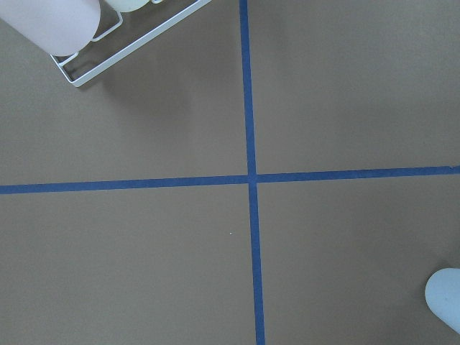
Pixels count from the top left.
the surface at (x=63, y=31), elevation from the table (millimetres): 106
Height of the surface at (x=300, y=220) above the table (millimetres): 0
